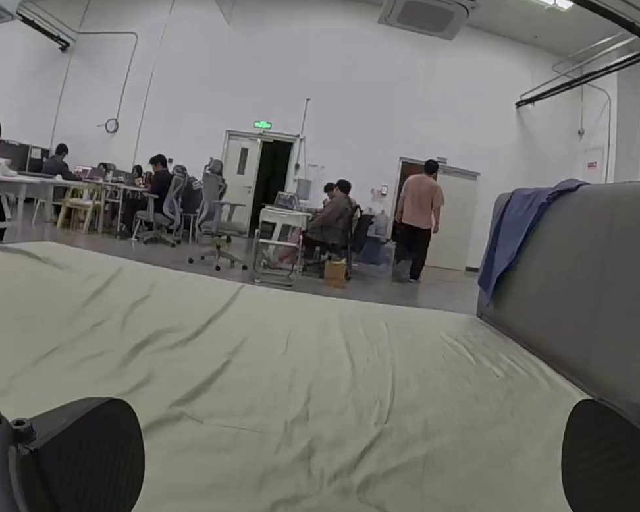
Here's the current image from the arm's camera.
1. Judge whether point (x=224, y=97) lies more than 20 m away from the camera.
Nope
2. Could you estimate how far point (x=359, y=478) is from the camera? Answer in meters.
0.43 m
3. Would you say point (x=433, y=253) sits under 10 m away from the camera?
Yep
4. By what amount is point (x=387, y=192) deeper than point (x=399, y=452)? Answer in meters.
6.65 m
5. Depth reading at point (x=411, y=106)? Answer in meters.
6.90 m
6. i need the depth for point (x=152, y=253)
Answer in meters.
4.31 m
